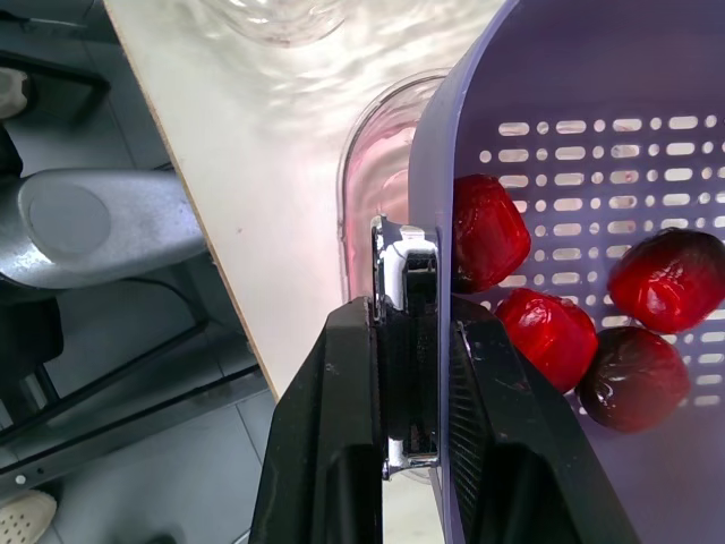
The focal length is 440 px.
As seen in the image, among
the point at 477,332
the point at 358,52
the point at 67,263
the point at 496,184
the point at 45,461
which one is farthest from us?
the point at 45,461

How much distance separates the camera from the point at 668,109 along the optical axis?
0.143 m

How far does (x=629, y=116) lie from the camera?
0.142m

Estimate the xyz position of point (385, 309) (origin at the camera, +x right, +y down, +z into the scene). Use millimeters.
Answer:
(4, 7, 80)

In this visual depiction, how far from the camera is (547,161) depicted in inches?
5.53

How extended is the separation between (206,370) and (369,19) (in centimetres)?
96.9

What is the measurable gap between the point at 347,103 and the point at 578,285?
0.138 meters

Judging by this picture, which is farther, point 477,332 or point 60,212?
point 60,212

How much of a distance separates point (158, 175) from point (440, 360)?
42.7 centimetres

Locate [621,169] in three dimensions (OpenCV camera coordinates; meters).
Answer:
(0.084, -0.033, 0.144)

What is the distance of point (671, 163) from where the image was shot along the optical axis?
0.479 ft

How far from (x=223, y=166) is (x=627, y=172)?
0.173m

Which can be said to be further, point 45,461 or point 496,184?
point 45,461

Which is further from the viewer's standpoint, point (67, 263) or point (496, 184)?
point (67, 263)

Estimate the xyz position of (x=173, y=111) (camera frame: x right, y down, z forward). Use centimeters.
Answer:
(-9.2, -7.7, 21.5)

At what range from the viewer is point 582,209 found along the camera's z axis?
144mm

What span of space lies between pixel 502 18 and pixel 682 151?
0.107 metres

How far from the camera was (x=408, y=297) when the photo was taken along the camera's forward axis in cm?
7.8

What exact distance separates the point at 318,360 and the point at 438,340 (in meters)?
0.021

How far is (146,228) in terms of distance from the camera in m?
0.396

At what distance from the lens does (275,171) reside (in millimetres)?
220

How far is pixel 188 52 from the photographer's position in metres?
0.211

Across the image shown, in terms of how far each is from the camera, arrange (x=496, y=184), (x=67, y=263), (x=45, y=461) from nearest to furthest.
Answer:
(x=496, y=184) → (x=67, y=263) → (x=45, y=461)
